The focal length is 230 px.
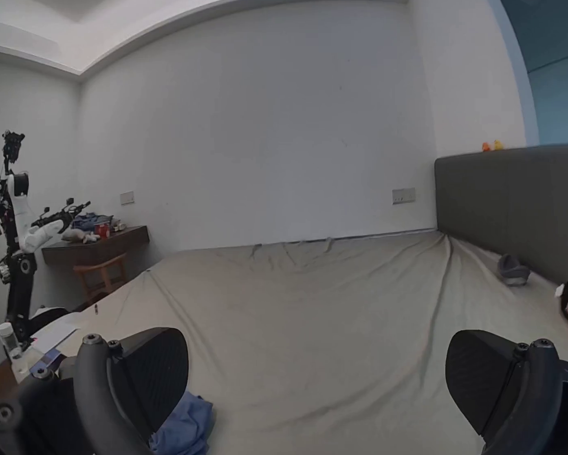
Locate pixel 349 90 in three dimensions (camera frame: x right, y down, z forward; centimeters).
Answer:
(42.0, -93.4, 135.0)

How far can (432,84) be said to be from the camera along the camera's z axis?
118.0 centimetres

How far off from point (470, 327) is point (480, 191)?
779mm

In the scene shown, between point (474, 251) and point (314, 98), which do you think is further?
point (314, 98)

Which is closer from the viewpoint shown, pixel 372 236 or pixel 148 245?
pixel 372 236

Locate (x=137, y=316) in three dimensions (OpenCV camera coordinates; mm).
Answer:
(-602, 358, 791)

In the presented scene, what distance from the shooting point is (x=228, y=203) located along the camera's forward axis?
64.16 inches

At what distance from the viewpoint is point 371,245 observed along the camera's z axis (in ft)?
4.292

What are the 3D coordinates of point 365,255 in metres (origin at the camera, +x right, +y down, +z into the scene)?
(0.430, 0.151, 1.172)

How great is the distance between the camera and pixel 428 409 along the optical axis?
0.292m

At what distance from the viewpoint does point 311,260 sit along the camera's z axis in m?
1.209

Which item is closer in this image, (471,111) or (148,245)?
(471,111)

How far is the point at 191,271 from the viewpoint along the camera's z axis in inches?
49.91

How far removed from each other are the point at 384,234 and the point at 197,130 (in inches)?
60.58

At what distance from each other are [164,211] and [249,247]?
0.775 metres

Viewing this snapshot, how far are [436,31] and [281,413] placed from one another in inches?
78.46

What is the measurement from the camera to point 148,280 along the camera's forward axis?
1.177 meters

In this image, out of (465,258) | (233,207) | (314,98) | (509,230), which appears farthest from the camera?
(233,207)

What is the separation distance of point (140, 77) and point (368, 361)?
245.1cm

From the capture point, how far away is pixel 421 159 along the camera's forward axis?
1.368 metres

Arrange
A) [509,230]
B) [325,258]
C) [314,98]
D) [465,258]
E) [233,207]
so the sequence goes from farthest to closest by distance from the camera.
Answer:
[233,207] > [314,98] > [325,258] > [465,258] > [509,230]

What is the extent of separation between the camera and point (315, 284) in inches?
36.92

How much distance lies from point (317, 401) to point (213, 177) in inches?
59.90
